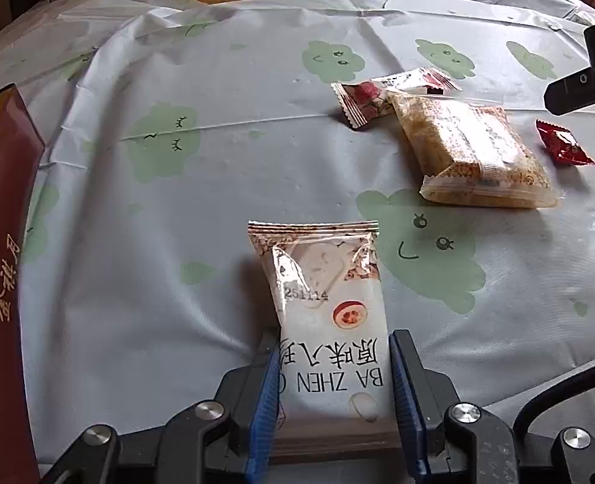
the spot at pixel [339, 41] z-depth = 26.7 centimetres
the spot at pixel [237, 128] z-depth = 20.0 centimetres
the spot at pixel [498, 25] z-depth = 30.7 centimetres
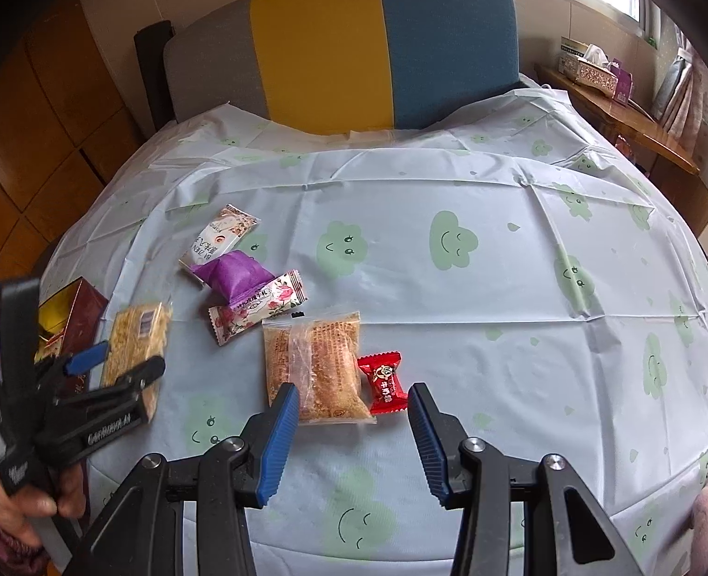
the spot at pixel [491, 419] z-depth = 15.7 centimetres
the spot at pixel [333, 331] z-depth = 19.0 centimetres
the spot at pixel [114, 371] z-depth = 16.5 centimetres
